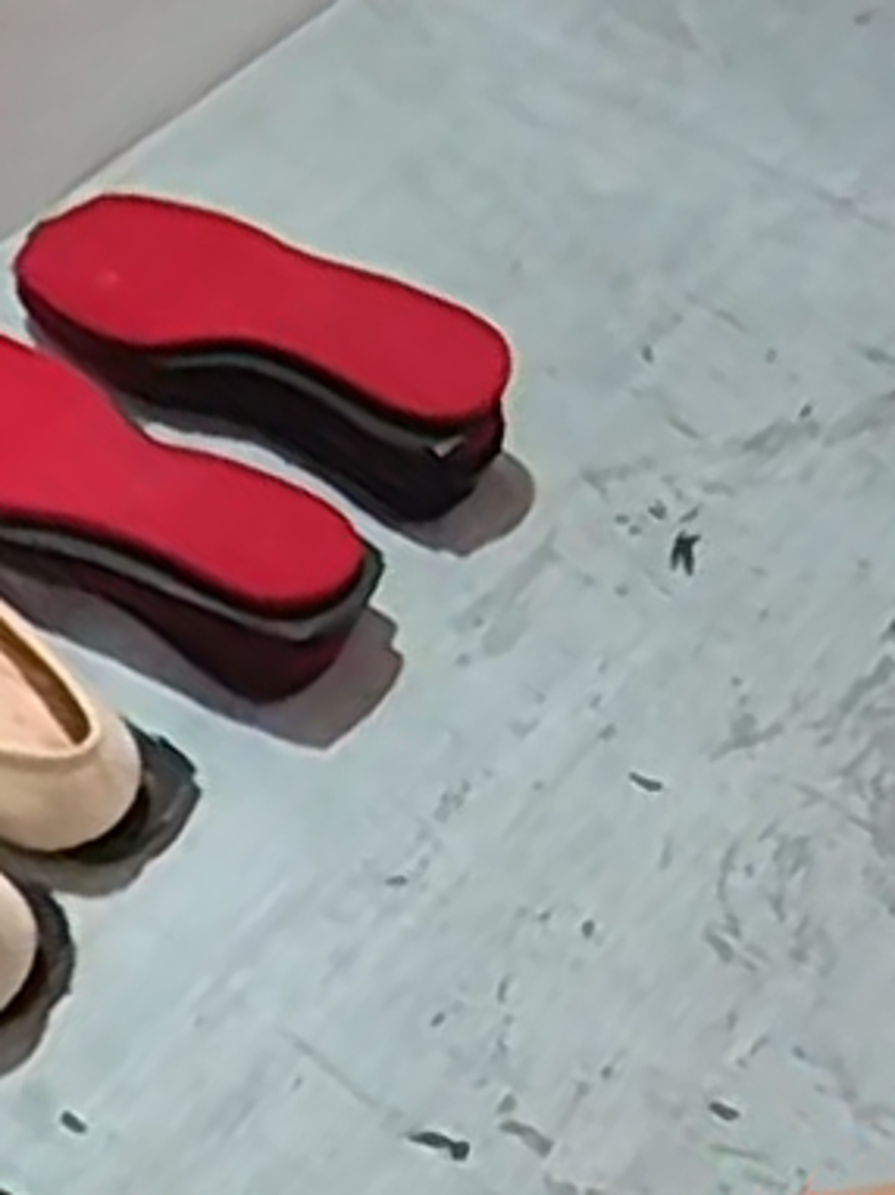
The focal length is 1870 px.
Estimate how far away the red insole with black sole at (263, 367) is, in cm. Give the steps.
Opposite edges: (31, 230), (501, 446)
True span: about 22.9 cm
Span in the image = sqrt((501 - 31)^2 + (446 - 230)^2) = 517 px
Distance from the camera = focal length * true span / span in the image = 1870 * 22.9 / 517 = 82.8 cm
